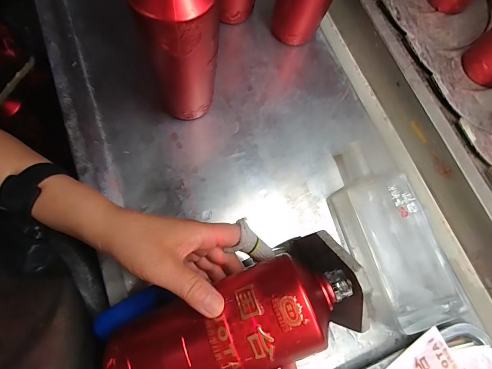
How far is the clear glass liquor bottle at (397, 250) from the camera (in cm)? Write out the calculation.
Edges: (346, 147), (430, 328)
Real size ~ 24.6 cm
Size in the image = sqrt((430 - 346)**2 + (328 - 147)**2) = 200 px
Focal length ~ 290 px
Depth = focal length * real size / size in the image = 290 * 24.6 / 200 = 35.7 cm
